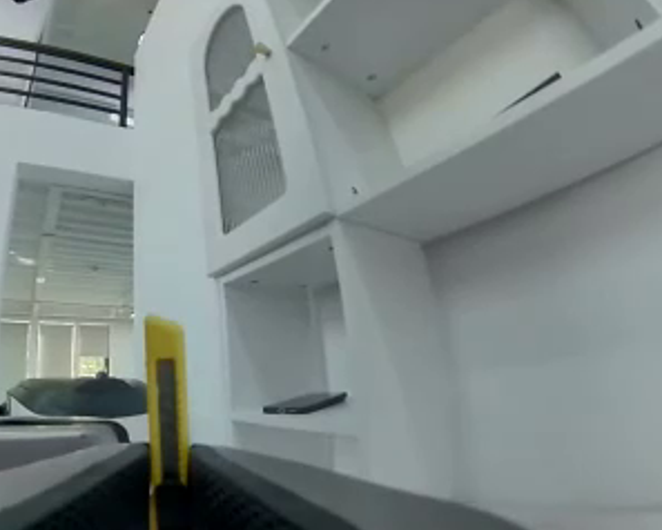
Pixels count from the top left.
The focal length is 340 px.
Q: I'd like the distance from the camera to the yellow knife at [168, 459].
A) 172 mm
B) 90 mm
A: B
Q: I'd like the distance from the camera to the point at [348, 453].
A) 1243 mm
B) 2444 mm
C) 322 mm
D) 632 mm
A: D
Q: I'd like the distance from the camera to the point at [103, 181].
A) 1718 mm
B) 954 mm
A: A
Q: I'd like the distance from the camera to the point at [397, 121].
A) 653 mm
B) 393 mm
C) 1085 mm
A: A
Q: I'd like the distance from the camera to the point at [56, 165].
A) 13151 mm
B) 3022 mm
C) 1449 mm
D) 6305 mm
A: C
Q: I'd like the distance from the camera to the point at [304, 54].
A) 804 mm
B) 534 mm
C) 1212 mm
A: B
